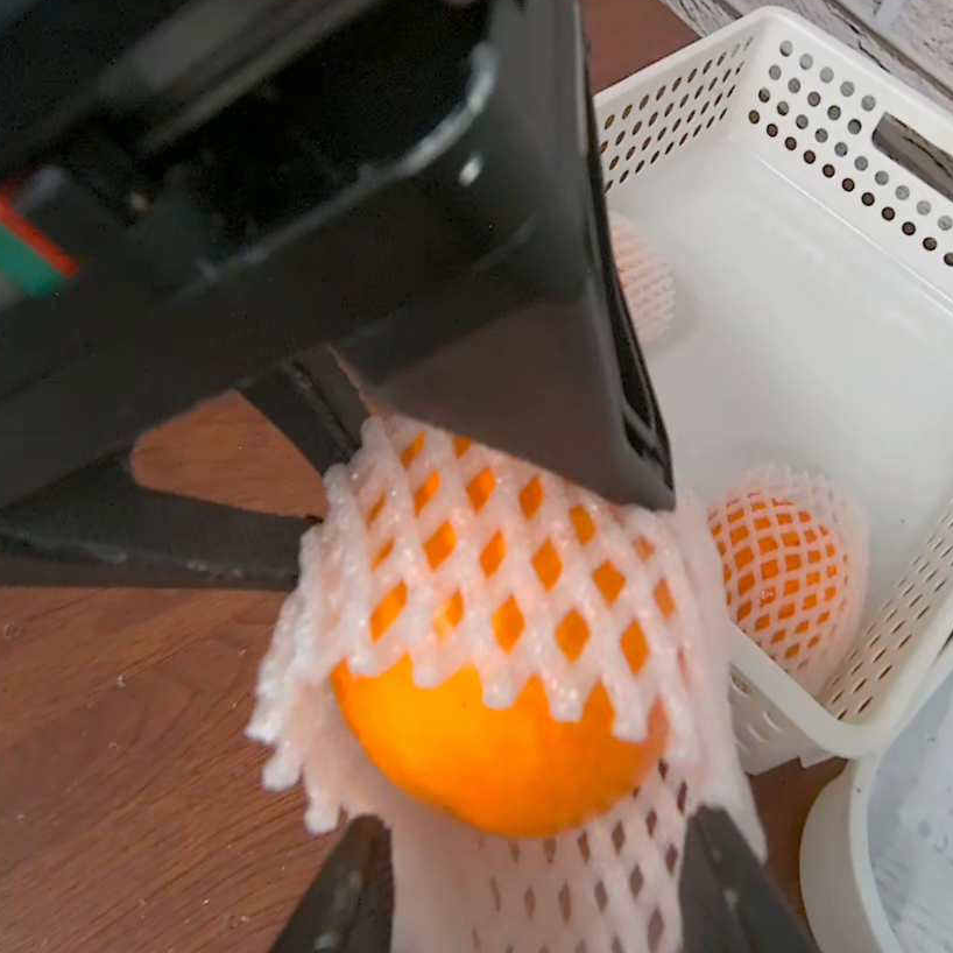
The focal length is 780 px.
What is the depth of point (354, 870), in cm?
8.3
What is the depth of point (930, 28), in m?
0.50
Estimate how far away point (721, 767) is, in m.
0.11
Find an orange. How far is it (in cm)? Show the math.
Pixel: (494, 754)
Edges: (350, 729), (643, 777)
Apparent span = √((643 - 350)² + (777 - 729)²) = 297 px
Actual span ≈ 3.9 cm
Distance from the camera = focal length × actual span / apparent span = 780 × 3.9 / 297 = 10.2 cm
